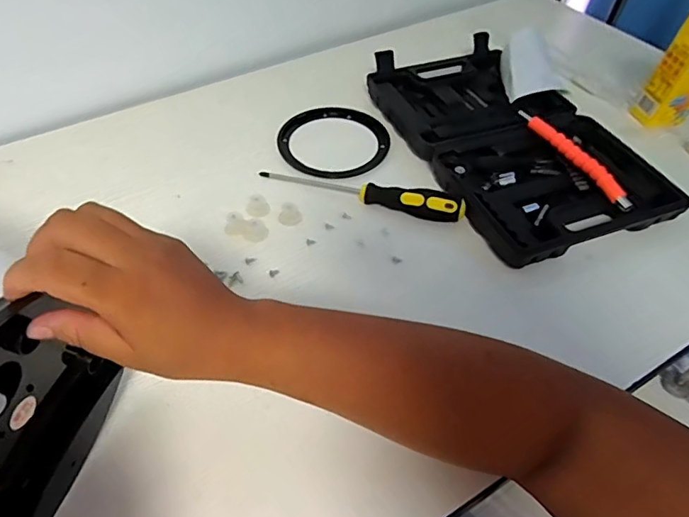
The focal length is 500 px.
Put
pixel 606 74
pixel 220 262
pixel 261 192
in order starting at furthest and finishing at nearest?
pixel 606 74 > pixel 261 192 > pixel 220 262

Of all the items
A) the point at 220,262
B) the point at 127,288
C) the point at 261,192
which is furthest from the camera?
the point at 261,192

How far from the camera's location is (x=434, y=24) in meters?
0.831

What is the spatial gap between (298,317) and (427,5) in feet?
3.918

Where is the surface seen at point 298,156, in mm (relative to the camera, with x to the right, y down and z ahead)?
(-57, -122, 607)

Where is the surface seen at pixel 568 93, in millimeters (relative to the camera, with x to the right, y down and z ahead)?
(304, -225, 720)

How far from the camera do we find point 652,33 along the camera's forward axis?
0.972 metres

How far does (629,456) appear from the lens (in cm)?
27.6

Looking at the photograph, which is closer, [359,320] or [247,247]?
[359,320]

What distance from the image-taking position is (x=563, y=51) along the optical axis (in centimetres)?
78.1

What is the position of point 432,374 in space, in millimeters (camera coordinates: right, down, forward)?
(51, 69, 300)

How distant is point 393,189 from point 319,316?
26.1 cm

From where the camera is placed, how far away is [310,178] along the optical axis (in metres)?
0.576

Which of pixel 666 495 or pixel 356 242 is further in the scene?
pixel 356 242

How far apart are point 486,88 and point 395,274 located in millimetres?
358

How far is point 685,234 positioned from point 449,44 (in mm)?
440

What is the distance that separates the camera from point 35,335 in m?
0.244

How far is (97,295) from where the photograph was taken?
222 millimetres

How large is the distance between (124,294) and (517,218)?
407 millimetres

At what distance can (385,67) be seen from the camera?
2.223 ft

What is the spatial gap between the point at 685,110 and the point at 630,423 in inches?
21.71

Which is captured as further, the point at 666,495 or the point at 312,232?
the point at 312,232

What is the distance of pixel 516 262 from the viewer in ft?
1.610
